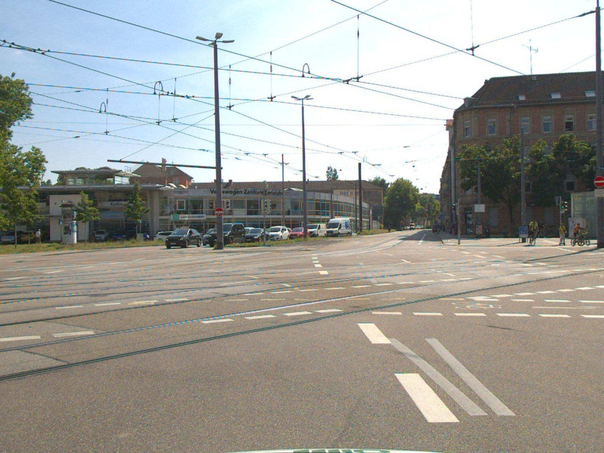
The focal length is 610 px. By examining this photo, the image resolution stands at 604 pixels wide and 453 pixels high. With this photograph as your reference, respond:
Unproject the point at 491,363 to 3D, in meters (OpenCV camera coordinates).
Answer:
(2.06, 1.42, 6.61)

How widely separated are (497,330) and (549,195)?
64240mm

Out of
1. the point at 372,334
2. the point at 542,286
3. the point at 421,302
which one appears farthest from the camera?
the point at 542,286

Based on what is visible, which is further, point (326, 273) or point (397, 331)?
point (326, 273)

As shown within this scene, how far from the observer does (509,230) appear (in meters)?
76.0

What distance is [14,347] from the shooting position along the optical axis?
7.76m

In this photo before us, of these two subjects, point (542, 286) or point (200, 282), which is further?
point (200, 282)

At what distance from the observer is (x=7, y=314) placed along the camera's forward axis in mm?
10928

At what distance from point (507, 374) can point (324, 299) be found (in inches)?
246

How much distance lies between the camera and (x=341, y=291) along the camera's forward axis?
1363cm

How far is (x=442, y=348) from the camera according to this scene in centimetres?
716

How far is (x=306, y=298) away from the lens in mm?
12367

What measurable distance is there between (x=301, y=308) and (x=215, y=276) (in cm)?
819

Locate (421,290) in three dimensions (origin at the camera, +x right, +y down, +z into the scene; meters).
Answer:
(2.61, 1.34, 13.36)

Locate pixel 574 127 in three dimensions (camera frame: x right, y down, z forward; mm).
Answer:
(33518, -11671, 74515)

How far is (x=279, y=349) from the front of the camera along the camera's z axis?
7.30 meters

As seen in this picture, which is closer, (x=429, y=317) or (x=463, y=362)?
(x=463, y=362)

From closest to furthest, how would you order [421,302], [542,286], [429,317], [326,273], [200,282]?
[429,317], [421,302], [542,286], [200,282], [326,273]

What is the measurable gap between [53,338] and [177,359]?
2.50m

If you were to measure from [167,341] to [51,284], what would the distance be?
10587mm

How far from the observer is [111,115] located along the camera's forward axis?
21.6 metres

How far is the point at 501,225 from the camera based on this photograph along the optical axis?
2999 inches

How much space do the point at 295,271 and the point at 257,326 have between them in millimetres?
10956
